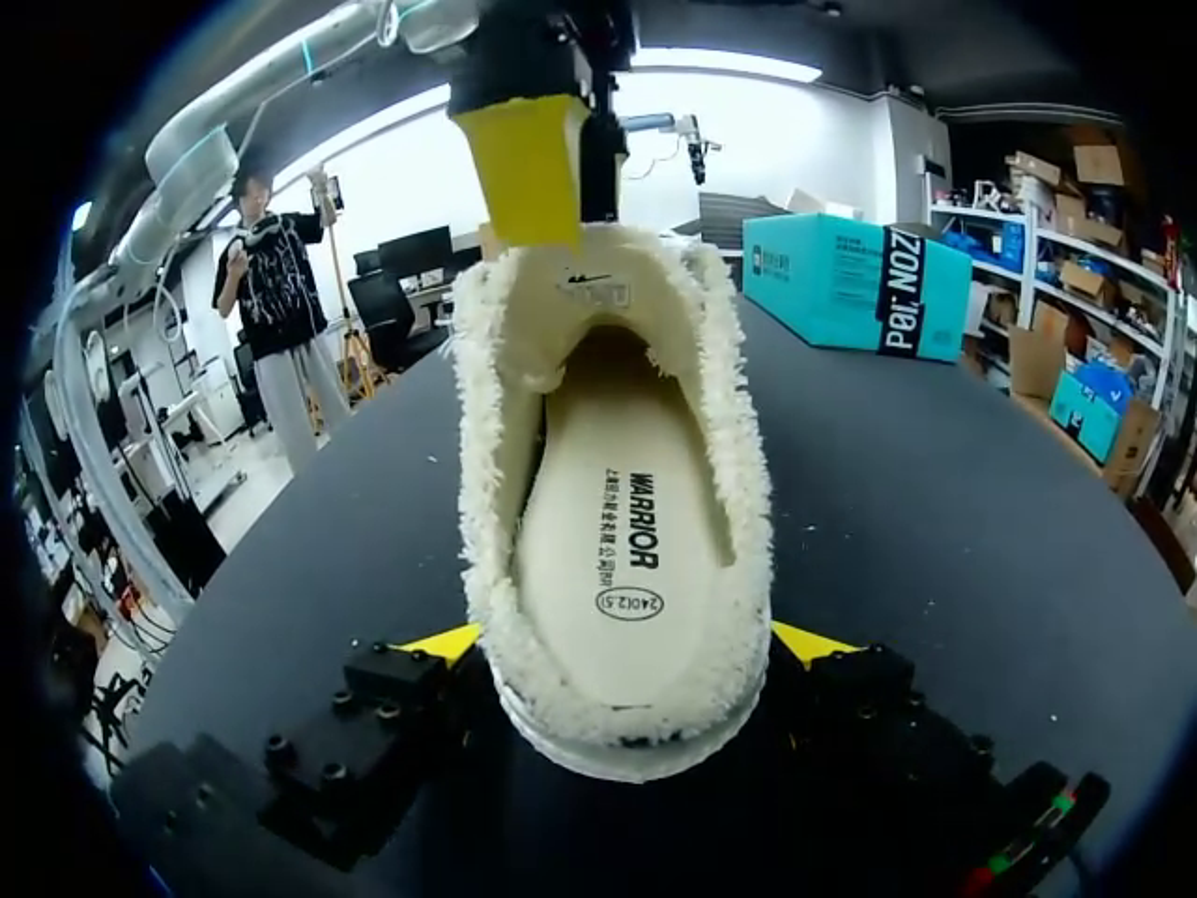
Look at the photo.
Q: What's farther from the viewpoint: the tongue or the shoe? Answer in JSON.
A: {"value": "tongue"}
Q: need width of the shoe
I need it in m. Answer in JSON.
A: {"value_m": 0.068}
Q: Depth reading at the insole in m? Answer in JSON.
A: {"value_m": 0.106}
